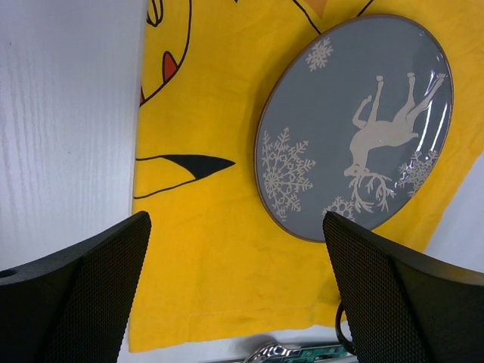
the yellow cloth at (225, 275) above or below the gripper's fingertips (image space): below
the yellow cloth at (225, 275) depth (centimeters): 30.8
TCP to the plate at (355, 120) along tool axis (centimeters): 13.9
